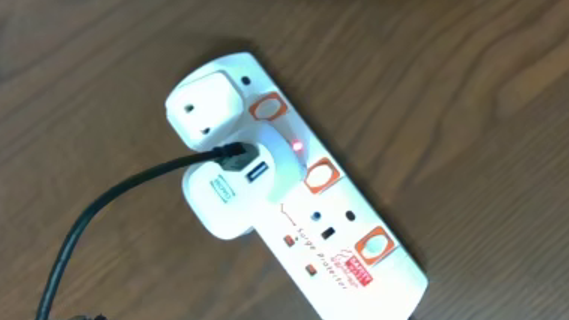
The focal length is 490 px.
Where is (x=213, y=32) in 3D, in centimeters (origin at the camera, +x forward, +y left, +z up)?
(35.2, 4.9, 9.1)

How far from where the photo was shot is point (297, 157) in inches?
11.29

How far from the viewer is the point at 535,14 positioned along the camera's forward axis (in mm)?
302

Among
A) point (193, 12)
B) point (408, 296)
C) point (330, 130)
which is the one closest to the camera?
point (408, 296)

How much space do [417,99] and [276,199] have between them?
0.117m

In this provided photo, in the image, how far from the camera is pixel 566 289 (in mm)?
285

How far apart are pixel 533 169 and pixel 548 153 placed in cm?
1.4

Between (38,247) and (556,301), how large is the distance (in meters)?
0.359

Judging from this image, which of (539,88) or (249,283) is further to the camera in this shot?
(249,283)

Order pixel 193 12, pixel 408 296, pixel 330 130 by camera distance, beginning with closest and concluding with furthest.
pixel 408 296, pixel 330 130, pixel 193 12

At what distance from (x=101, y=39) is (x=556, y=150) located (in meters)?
0.327

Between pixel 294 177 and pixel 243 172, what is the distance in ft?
0.096

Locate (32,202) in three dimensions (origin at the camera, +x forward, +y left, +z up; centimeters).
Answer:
(37.5, 18.5, -3.2)

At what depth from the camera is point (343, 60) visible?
0.329 m

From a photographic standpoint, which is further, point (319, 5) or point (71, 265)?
point (71, 265)

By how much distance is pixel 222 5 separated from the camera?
352 millimetres

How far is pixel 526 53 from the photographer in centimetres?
30.1

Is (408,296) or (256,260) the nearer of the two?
(408,296)

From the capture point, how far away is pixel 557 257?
28.7 centimetres

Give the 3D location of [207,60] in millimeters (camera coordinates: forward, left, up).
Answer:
(351, 53, 70)

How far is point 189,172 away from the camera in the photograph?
0.945 ft

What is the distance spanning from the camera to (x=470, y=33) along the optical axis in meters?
0.310

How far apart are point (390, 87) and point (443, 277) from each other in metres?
0.129
